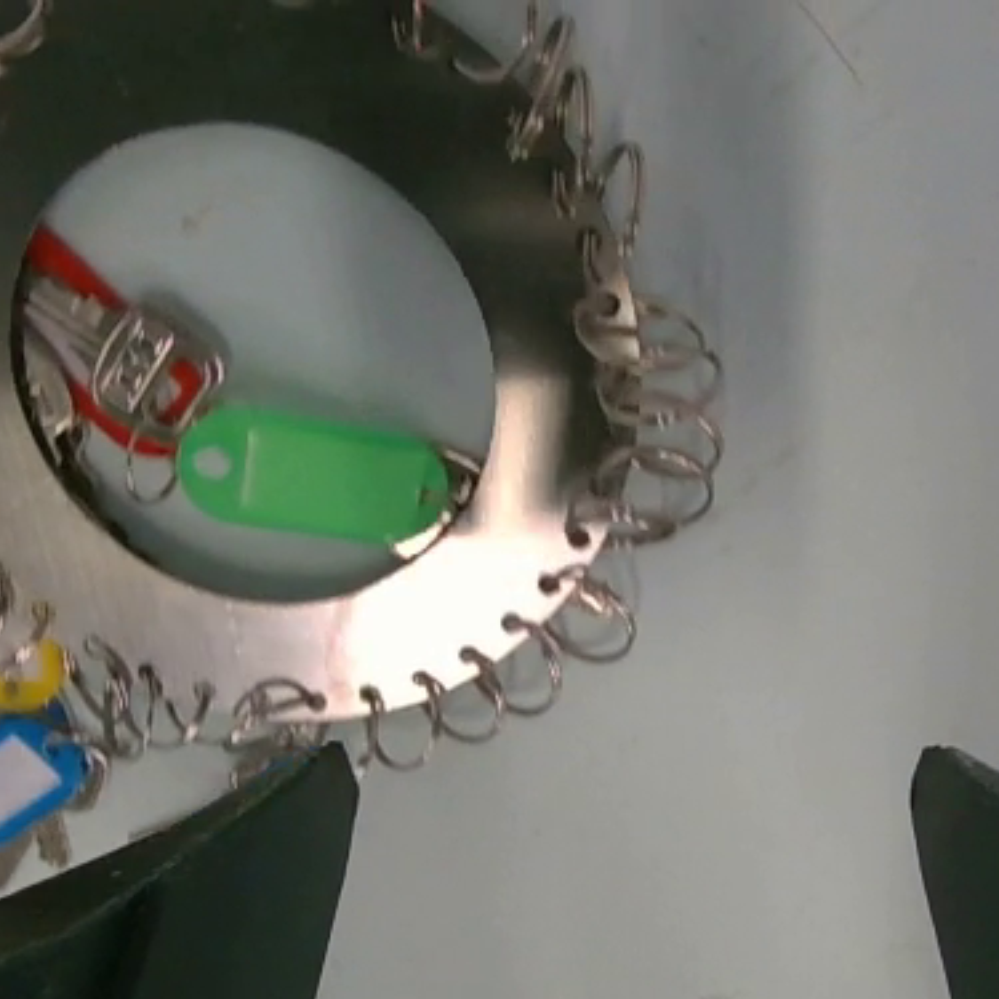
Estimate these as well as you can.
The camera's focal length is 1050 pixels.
If this photo were rotated 90 degrees counterclockwise, would the yellow-tagged key @ column 22, row 691 end up below or above the green tag @ column 259, row 467?
A) below B) above
A) below
After mirroring the image top-to-bottom, on which side of the gripper, right or left, would the yellow-tagged key @ column 22, row 691 sit?
A) left B) right
A) left
In a NumPy image array indexed as img[row, col] with row 0 at the top, is the row index of the yellow-tagged key @ column 22, row 691 smaller than that of the green tag @ column 259, row 467?
A) yes B) no
B) no
